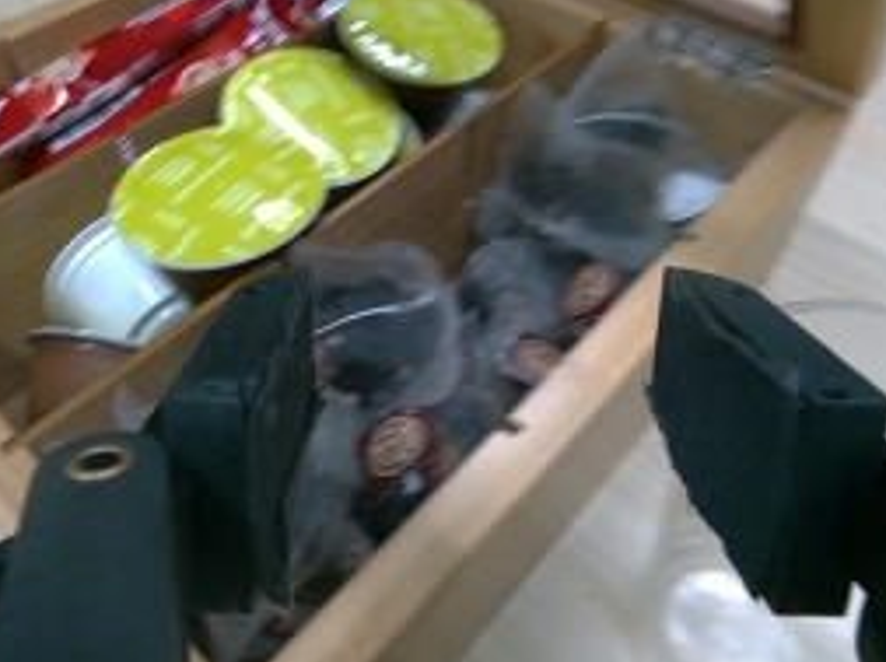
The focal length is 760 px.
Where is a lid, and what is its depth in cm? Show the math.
Location: (215, 197)
Endpoints: (113, 199), (323, 199)
Size in pixels = 323 - 113 = 210 px
Physical size ≈ 5.2 cm
Depth = focal length · physical size / size in pixels = 760 · 5.2 / 210 = 18.8 cm
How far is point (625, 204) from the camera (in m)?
0.20
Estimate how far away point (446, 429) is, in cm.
17.1
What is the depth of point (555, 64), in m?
0.23
